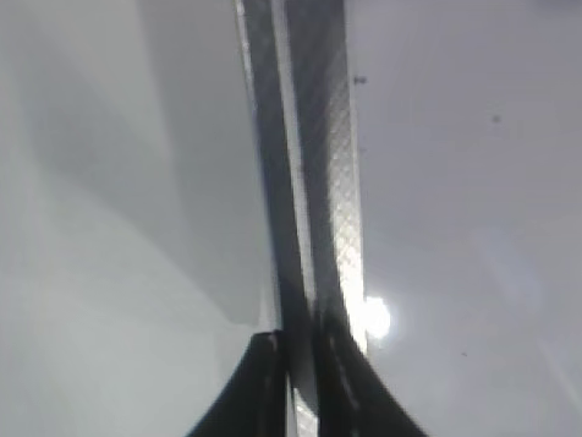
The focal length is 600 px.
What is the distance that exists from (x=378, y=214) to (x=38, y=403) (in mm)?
114

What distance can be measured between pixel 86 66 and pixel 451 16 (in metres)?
0.081

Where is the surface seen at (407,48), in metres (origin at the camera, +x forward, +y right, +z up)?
(0.136, 0.026, 0.038)

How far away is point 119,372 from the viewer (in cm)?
17.6

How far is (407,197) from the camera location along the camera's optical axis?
0.156 metres

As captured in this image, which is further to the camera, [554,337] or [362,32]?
[554,337]

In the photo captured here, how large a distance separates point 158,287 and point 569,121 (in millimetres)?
113

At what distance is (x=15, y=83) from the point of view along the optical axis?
0.134 meters

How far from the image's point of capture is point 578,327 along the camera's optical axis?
18.2 cm

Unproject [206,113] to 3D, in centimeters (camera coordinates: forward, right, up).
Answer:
(14.0, -2.0, 2.5)

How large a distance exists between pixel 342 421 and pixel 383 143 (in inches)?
3.14

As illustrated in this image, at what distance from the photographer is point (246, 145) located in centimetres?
14.5

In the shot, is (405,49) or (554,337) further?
(554,337)

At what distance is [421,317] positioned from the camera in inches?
6.90

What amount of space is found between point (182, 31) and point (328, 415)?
0.280 feet

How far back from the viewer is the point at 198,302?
166 mm

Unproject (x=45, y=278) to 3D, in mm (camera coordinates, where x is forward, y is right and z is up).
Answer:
(159, -64, -16)

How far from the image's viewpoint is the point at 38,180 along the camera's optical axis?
0.477ft

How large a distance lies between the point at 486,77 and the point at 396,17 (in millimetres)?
26

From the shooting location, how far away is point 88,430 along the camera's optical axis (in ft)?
0.609
